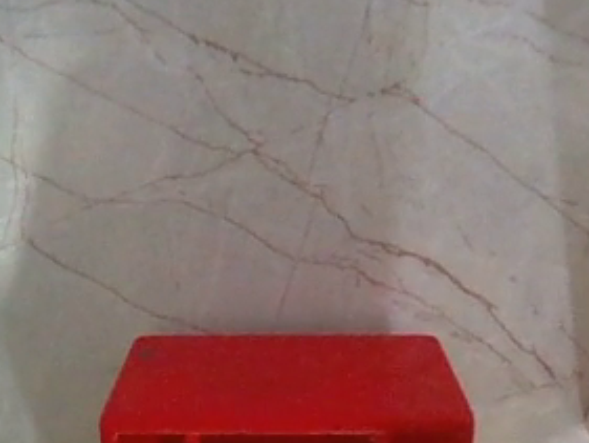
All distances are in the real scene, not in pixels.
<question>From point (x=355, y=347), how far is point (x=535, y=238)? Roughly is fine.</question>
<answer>around 2 cm</answer>
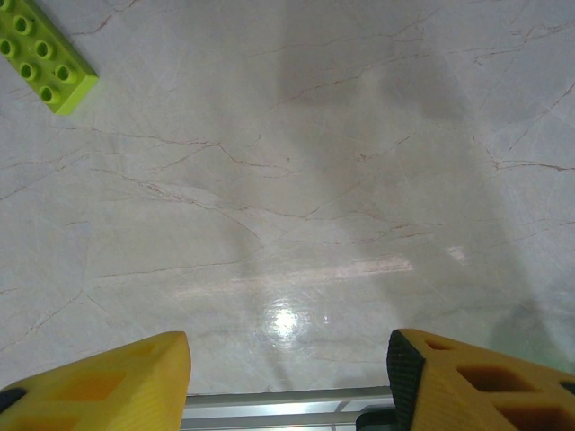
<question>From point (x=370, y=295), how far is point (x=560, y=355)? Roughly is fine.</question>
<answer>around 11 cm</answer>
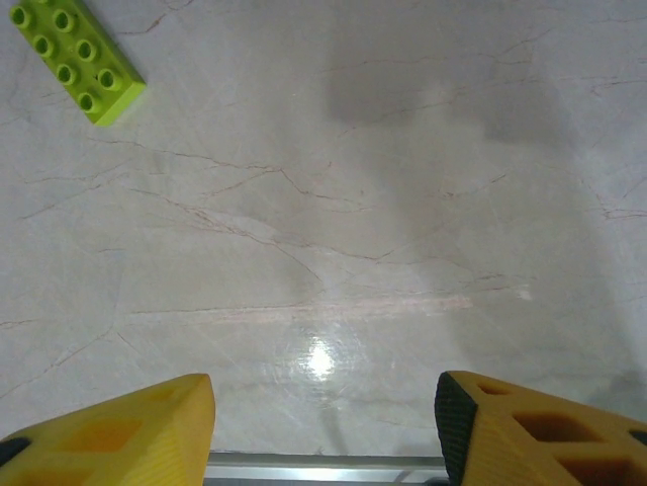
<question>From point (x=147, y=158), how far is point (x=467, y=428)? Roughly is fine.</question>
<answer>around 19 cm</answer>
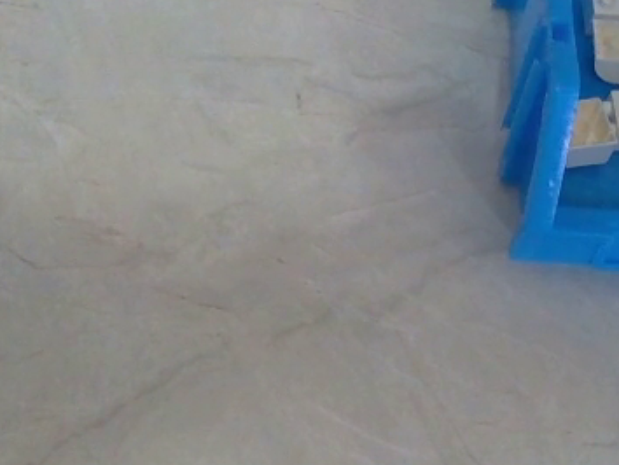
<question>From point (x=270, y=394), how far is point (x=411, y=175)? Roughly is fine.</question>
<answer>around 15 cm</answer>
